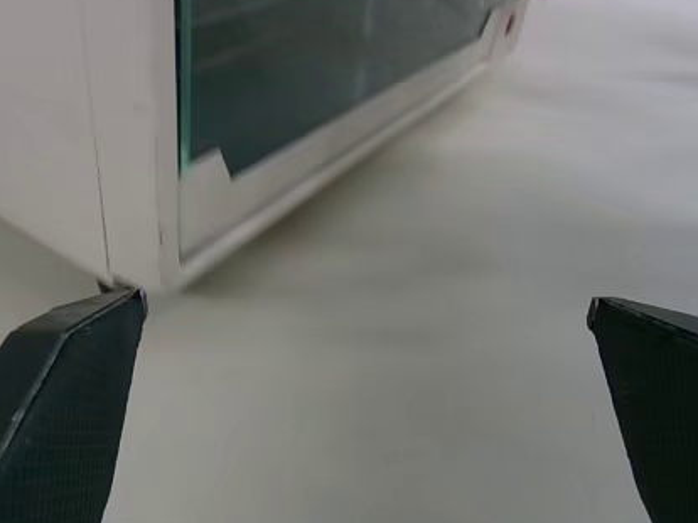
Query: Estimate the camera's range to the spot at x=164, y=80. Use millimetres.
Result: approximately 159 mm
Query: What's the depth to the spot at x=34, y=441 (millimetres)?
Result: approximately 63 mm
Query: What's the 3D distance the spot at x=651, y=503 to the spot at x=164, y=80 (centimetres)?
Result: approximately 13.4 cm
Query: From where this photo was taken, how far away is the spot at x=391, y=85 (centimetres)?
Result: approximately 28.3 cm
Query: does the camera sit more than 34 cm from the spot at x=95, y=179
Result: no
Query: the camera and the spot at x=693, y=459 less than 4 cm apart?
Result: no
